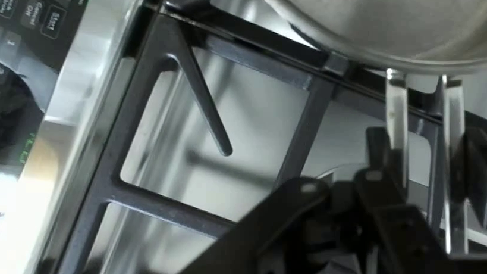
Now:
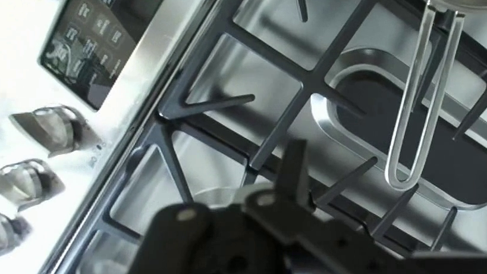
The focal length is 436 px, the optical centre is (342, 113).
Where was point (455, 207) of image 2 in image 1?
out of view
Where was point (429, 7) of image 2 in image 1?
[392, 82]
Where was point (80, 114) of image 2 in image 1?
out of view
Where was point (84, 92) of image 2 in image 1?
out of view
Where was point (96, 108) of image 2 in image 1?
out of view
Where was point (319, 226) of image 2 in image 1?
on the gripper
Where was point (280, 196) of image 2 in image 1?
on the gripper
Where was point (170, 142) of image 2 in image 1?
out of view
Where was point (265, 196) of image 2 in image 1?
on the gripper
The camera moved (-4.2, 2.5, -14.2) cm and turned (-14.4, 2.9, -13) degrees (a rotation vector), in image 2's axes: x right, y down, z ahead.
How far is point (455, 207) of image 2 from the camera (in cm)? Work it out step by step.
Same point in image 1: out of view, so can't triangulate
Depth by eye ≈ 51.2 cm
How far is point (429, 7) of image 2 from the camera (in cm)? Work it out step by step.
Same point in image 1: (392, 82)
Lens distortion: small
Corrected for the turn = (392, 82) rotated by (14.4, -2.9, 13) degrees = (390, -21)
Disparity in x = 390 - 429 = -39 px
Pixels from centre = 390 - 342 = 48 px
Depth = (focal length * move right - pixels from centre * move ahead) / disparity = (436 * (-4.2) - 48 * (-14.2)) / (-39) = (-1831.2 - (-681.6)) / (-39) = -1149.6 / (-39) = 29.5 cm
